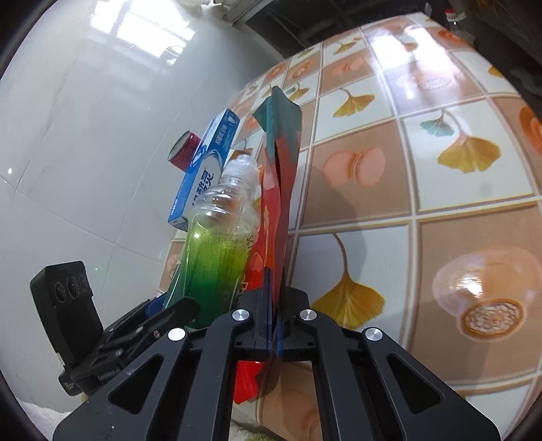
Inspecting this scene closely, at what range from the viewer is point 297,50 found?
1032mm

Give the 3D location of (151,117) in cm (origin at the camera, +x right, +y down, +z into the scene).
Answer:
(-33.4, -28.3, 42.4)

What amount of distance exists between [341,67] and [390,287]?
1.132ft

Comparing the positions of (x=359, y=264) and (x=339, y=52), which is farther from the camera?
(x=339, y=52)

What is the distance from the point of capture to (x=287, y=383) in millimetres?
132

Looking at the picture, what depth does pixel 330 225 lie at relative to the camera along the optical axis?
17.3 centimetres

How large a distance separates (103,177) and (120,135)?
0.378ft

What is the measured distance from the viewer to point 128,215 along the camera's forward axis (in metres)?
0.378

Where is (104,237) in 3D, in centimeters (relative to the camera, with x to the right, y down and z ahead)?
(-37.4, 3.0, 33.6)

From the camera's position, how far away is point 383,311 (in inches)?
4.53

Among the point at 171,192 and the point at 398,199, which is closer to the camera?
the point at 398,199

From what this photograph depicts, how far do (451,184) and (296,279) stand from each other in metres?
0.151

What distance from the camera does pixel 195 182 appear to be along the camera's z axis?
0.252 meters

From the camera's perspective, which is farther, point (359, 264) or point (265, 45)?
point (265, 45)

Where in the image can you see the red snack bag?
(281, 190)

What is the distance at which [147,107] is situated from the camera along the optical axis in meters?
0.414

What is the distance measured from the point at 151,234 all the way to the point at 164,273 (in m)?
0.094

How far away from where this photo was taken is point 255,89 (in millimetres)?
499
